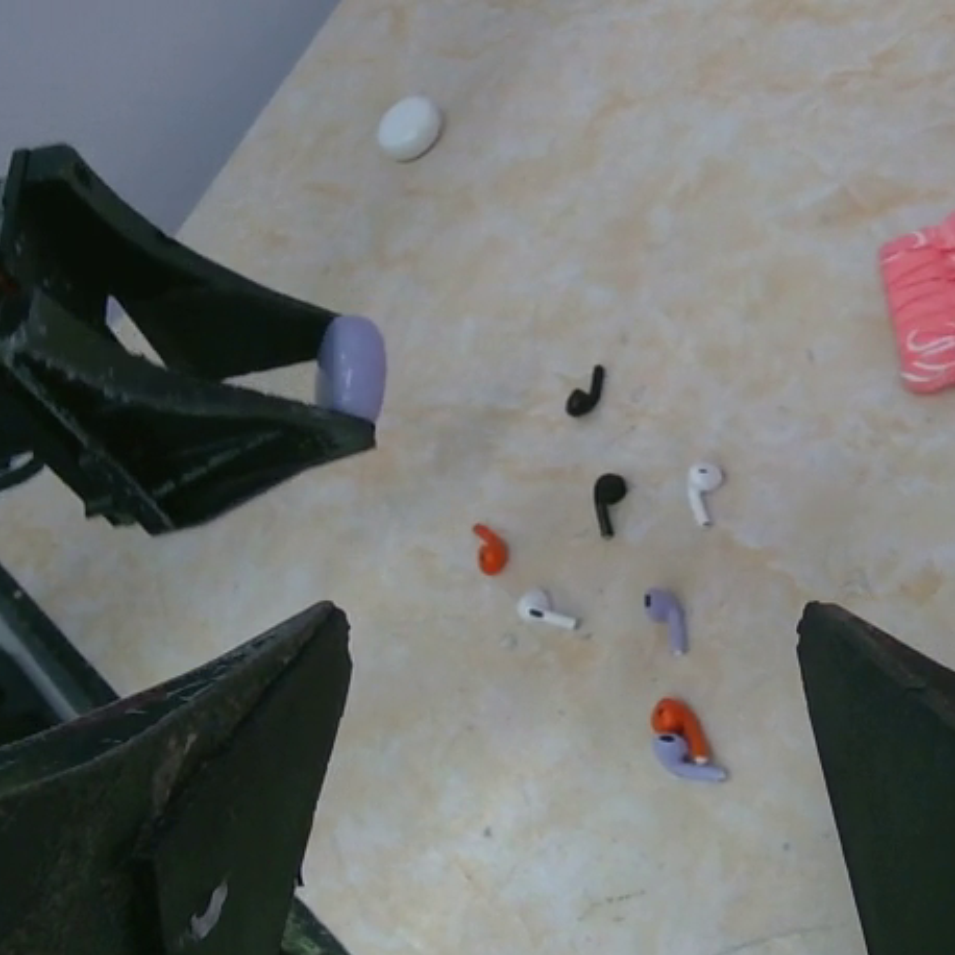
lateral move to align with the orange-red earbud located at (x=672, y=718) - 4 cm to the right
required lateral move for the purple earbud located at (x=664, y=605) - Right
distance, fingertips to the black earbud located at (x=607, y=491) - 26 cm
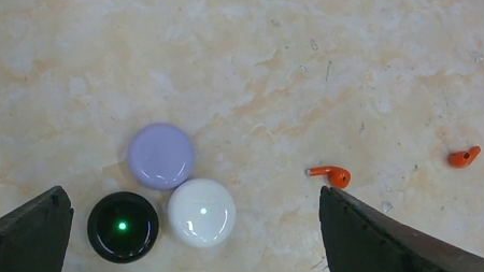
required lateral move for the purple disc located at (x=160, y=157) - Left
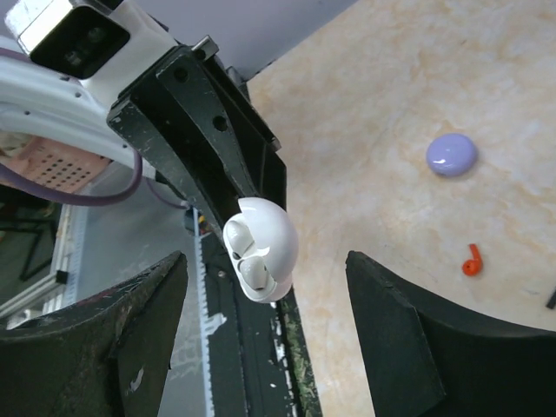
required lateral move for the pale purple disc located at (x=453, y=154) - Right
